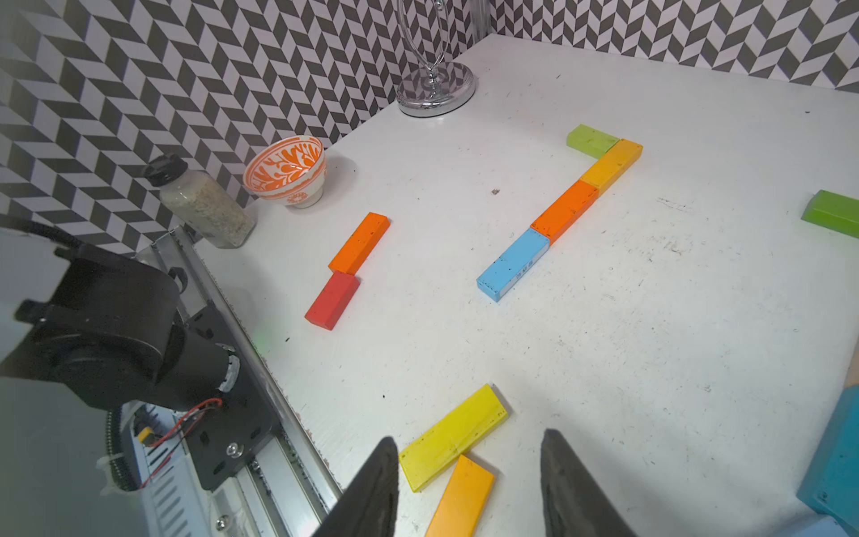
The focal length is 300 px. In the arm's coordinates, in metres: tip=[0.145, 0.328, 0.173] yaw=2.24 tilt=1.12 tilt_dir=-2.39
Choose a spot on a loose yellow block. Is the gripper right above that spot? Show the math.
Loose yellow block: pixel (440, 444)
Spot straight below the gripper: (491, 492)
Gap right in the picture ≈ -0.036 m
Gap up in the picture ≈ 0.029 m
Picture right, in the arm's axes = (cos(yaw), sin(yaw)) = (cos(2.24), sin(2.24)) = (-0.620, 0.784)
Picture up, in the arm's axes = (-sin(yaw), cos(yaw)) = (-0.784, -0.620)
Move = gap right × picture right + gap up × picture up = -0.036 × (-0.620, 0.784) + 0.029 × (-0.784, -0.620) = (0.000, -0.046) m
New position = tip + move = (0.145, 0.328) + (0.000, -0.046) = (0.145, 0.282) m
Distance to move = √(0.000² + (-0.046)²) = 0.046 m
Lined up (within 0.02 m)? 0.046 ≥ 0.02, so no
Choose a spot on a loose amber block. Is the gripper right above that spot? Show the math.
Loose amber block: pixel (461, 500)
Spot straight below the gripper: (491, 492)
Gap right in the picture ≈ -0.021 m
Gap up in the picture ≈ -0.004 m
Picture right, in the arm's axes = (cos(yaw), sin(yaw)) = (cos(2.24), sin(2.24)) = (-0.620, 0.784)
Picture up, in the arm's axes = (-sin(yaw), cos(yaw)) = (-0.784, -0.620)
Move = gap right × picture right + gap up × picture up = -0.021 × (-0.620, 0.784) + (-0.004) × (-0.784, -0.620) = (0.016, -0.014) m
New position = tip + move = (0.145, 0.328) + (0.016, -0.014) = (0.161, 0.314) m
Distance to move = √(0.016² + (-0.014)²) = 0.021 m
Lined up (within 0.02 m)? 0.021 ≥ 0.02, so no
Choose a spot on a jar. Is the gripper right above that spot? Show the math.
Jar: pixel (204, 204)
Spot straight below the gripper: (491, 492)
Gap right in the picture ≈ -0.327 m
Gap up in the picture ≈ 0.274 m
Picture right, in the arm's axes = (cos(yaw), sin(yaw)) = (cos(2.24), sin(2.24)) = (-0.620, 0.784)
Picture up, in the arm's axes = (-sin(yaw), cos(yaw)) = (-0.784, -0.620)
Move = gap right × picture right + gap up × picture up = -0.327 × (-0.620, 0.784) + 0.274 × (-0.784, -0.620) = (-0.012, -0.426) m
New position = tip + move = (0.145, 0.328) + (-0.012, -0.426) = (0.133, -0.098) m
Distance to move = √((-0.012)² + (-0.426)²) = 0.426 m
Lined up (within 0.02 m)? 0.426 ≥ 0.02, so no
